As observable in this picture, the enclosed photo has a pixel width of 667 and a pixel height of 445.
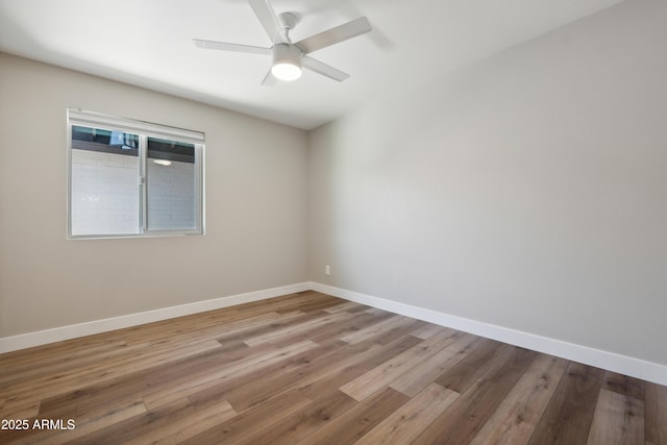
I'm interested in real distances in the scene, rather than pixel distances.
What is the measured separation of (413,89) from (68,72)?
3233 millimetres

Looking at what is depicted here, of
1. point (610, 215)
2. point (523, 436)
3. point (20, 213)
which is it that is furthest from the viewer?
point (20, 213)

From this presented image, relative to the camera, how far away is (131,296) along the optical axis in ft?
9.19

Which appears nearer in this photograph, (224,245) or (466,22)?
(466,22)

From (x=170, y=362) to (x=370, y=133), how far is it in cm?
299

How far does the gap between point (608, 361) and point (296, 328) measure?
235 centimetres

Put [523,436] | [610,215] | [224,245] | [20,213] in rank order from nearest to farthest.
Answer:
[523,436], [610,215], [20,213], [224,245]

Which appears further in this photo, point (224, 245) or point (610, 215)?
point (224, 245)

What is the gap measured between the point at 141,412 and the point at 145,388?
10.1 inches

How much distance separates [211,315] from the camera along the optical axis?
10.2 feet

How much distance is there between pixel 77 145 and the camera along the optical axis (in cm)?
261

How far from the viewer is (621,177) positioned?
1.88m

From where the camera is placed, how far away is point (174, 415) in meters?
1.49

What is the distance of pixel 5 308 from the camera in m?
2.26

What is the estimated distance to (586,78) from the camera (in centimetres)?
200

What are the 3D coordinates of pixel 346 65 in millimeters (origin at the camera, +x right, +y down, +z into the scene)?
(117, -1415, 2535)

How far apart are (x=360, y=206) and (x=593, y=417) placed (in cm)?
262

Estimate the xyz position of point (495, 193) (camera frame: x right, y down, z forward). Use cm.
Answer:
(139, -25, 242)

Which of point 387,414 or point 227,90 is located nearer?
point 387,414

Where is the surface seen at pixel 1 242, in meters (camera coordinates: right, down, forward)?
(-2.64, 0.16, 2.24)

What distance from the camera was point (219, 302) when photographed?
3367 millimetres

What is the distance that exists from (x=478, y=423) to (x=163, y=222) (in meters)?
3.24

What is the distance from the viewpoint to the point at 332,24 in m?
2.03
